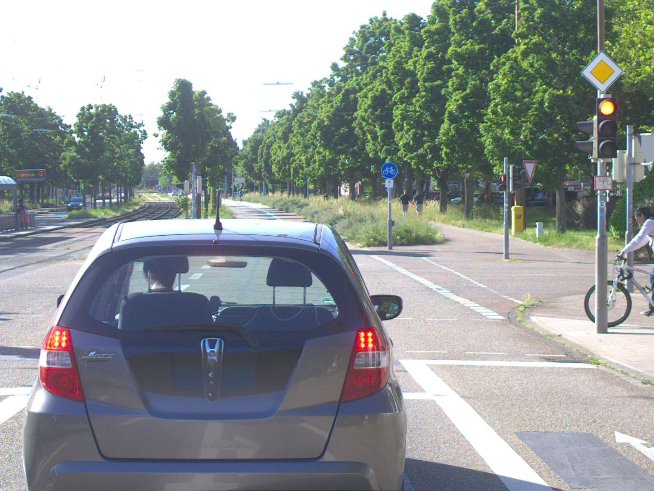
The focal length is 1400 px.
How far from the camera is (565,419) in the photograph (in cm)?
1120

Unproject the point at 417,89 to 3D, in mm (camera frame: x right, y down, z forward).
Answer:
(5036, -8577, 77793)

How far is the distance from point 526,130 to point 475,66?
1112cm

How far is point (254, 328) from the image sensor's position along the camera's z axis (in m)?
8.17

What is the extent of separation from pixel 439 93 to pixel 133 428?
70.7 meters

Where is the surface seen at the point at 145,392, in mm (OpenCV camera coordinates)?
(-754, 605, 5808)

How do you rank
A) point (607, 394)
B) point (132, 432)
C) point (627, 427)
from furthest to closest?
point (607, 394) → point (627, 427) → point (132, 432)

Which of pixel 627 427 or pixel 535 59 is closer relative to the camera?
pixel 627 427

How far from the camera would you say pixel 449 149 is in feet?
252

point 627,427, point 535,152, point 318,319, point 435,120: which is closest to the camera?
point 318,319

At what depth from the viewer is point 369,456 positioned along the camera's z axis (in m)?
5.77

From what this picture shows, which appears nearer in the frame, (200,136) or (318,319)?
(318,319)

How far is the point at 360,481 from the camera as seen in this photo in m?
5.74

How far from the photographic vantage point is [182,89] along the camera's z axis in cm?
5648

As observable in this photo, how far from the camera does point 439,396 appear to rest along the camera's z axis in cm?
1249

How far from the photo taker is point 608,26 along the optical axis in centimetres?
5401

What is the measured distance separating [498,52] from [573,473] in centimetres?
5776

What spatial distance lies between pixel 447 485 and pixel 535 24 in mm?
49395

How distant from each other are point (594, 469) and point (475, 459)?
2.56 ft

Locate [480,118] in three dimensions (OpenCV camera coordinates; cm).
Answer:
(719, -589, 6576)

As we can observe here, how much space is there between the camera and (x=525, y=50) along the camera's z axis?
57.7 metres

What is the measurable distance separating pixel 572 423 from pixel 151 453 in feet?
19.2

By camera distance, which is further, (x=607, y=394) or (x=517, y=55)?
(x=517, y=55)
